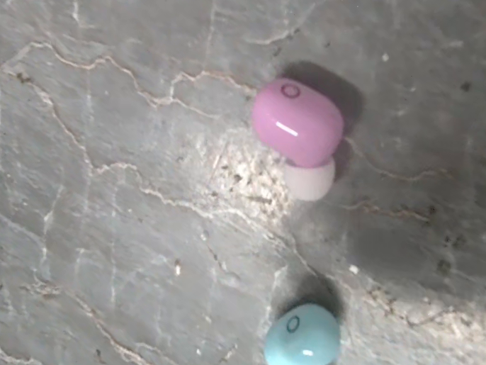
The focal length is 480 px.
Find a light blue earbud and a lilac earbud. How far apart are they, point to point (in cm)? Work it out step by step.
Light blue earbud: pixel (302, 337), depth ~ 12.0 cm
Lilac earbud: pixel (297, 119), depth ~ 10.3 cm
Offset in the image plane ~ 4.9 cm
Depth offset = 12.0 - 10.3 = 1.7 cm
Total distance = sqrt(offset in the image plane**2 + depth offset**2) = sqrt(4.9**2 + 1.7**2) = 5.2 cm
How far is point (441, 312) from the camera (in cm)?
11.9
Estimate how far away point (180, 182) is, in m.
0.132
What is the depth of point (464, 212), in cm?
11.1
